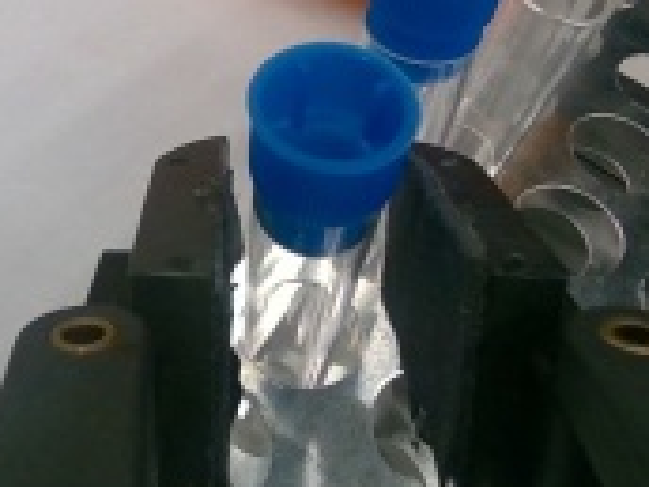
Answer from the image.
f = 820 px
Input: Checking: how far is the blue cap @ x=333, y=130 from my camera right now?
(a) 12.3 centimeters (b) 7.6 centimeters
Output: (b)
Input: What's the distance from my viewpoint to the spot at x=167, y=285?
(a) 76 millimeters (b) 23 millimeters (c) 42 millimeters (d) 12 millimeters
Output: (a)
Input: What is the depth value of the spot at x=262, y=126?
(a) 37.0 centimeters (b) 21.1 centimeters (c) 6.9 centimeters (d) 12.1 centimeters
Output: (c)
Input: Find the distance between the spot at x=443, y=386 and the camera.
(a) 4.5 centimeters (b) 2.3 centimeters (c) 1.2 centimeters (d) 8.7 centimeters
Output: (d)
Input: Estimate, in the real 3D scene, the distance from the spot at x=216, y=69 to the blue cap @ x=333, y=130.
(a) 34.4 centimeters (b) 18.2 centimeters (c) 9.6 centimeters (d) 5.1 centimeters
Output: (b)
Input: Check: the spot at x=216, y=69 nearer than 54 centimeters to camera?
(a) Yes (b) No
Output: (a)
